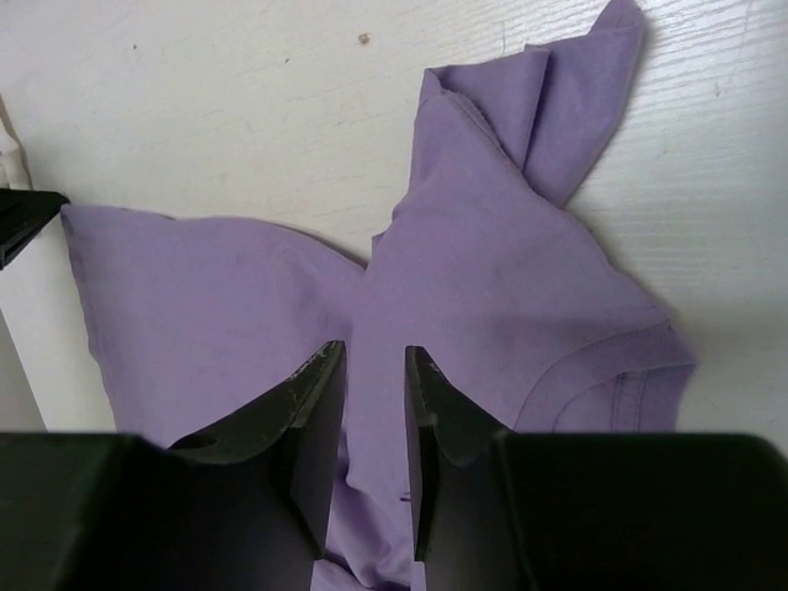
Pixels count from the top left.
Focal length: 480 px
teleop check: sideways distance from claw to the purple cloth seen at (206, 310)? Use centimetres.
15.1 centimetres left.
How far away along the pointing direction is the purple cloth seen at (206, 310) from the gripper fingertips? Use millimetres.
164 millimetres.
